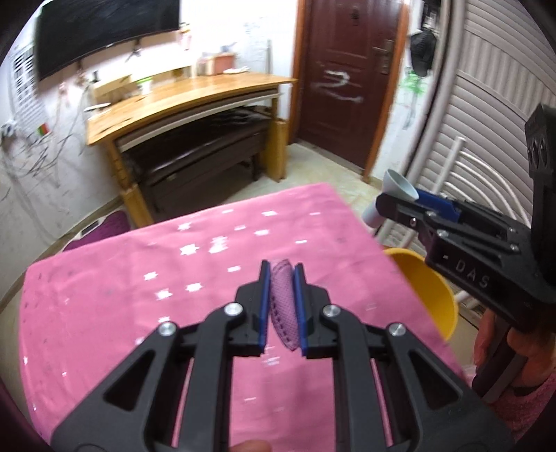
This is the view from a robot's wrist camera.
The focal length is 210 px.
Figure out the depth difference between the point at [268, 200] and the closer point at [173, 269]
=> Approximately 84 millimeters.
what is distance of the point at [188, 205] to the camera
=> Approximately 1317 millimeters.
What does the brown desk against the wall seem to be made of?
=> The desk seems to be made of wood.
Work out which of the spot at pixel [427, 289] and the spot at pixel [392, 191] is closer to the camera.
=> The spot at pixel [392, 191].
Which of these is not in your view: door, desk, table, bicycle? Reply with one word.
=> Bicycle
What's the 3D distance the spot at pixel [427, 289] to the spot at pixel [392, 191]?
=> Approximately 374 millimeters.
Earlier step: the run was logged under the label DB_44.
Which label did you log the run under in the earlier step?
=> The run was logged under the label DB_44.
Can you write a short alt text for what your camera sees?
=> A robot gripper reaches over a table with a pink patterned cover in a room with a desk and a brown door.
